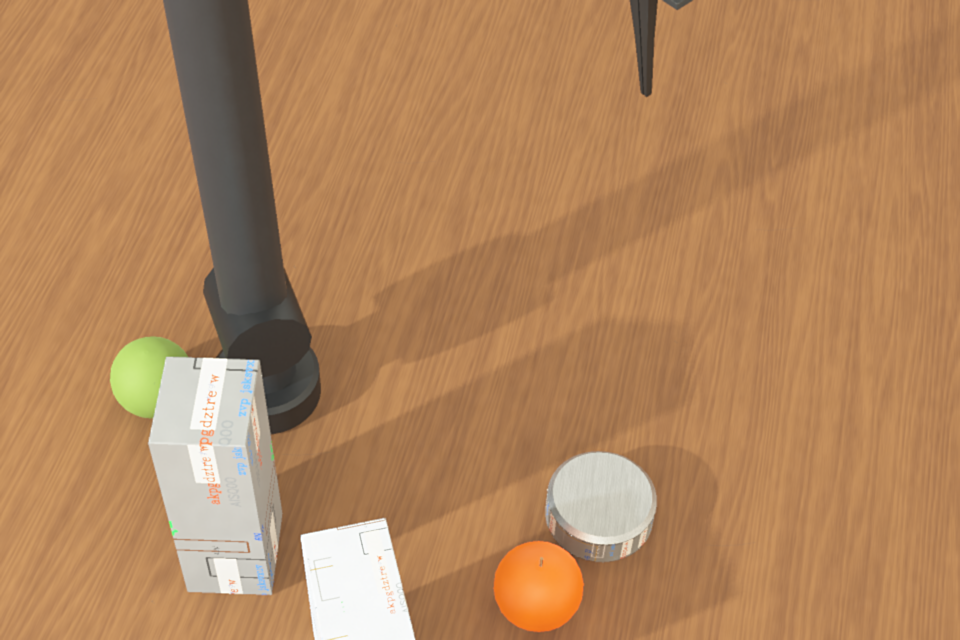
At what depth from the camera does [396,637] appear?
931 mm

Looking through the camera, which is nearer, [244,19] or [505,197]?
[244,19]

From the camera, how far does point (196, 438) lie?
37.63 inches

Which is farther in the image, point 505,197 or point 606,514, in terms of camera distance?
point 505,197

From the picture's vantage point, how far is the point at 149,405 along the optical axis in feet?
3.832

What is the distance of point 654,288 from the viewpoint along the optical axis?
1312 mm

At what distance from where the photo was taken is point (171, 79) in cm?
147.1

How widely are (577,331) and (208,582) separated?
0.390 m

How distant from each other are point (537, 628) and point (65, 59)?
2.607 feet

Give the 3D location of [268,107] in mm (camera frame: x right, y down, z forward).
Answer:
(-210, -211, 1448)

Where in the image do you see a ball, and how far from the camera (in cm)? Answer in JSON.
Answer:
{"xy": [141, 373], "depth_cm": 116.0}

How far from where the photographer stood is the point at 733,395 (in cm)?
123.8

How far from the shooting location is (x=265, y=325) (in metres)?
1.101

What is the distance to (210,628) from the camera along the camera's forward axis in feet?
3.572

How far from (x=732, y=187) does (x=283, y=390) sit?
488 millimetres

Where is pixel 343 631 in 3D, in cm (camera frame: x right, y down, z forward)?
(-8.7, 19.9, 93.3)

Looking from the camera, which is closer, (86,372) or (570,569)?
(570,569)

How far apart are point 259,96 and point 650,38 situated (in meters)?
0.297
